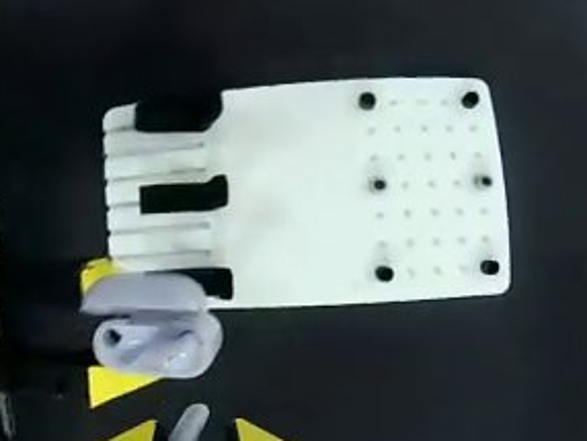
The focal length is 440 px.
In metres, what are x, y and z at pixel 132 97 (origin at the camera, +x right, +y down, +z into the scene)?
(-0.124, -0.101, 0.319)

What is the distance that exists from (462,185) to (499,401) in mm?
167

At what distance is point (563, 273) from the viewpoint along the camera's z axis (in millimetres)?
297

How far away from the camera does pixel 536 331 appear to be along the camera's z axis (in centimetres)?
29.5

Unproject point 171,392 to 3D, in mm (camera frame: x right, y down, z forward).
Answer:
(-91, 132, 305)

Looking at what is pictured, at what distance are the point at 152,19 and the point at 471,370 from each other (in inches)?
14.72

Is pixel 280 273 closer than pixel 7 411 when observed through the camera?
No

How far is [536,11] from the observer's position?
309 mm

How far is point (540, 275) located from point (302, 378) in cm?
20.1

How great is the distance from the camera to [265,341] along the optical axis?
0.998ft

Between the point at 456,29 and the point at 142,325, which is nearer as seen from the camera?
the point at 142,325

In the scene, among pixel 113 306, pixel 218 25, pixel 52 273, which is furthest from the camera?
pixel 218 25

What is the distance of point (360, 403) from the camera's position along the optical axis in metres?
0.30

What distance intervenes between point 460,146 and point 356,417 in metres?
0.21

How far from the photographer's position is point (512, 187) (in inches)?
11.89

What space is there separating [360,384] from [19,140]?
1.140ft

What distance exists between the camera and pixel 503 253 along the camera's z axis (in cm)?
29.3

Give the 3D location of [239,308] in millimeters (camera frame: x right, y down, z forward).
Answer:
(-38, 63, 305)

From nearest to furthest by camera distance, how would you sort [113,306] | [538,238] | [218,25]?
[113,306]
[538,238]
[218,25]

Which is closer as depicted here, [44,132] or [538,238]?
[538,238]

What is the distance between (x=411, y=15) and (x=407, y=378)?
278mm

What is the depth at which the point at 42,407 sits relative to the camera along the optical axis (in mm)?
307

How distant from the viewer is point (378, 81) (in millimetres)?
304
